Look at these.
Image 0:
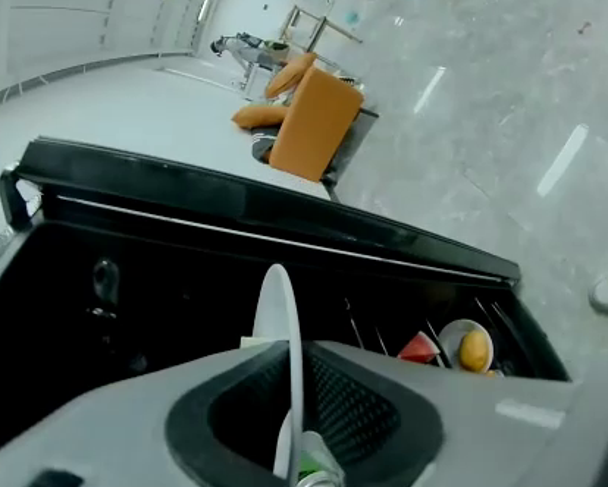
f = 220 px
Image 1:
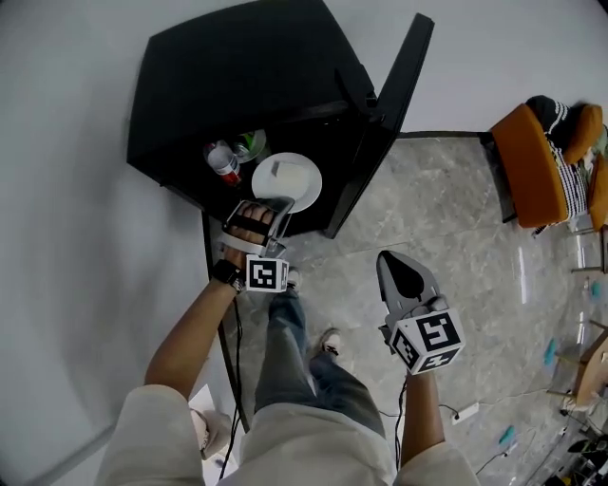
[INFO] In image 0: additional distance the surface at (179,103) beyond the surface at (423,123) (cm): 64
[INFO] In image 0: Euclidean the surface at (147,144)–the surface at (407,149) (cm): 146
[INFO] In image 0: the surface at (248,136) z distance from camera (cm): 174
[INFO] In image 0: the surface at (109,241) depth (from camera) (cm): 16
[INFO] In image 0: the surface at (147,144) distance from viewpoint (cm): 102
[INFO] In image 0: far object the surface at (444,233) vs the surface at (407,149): surface at (407,149)
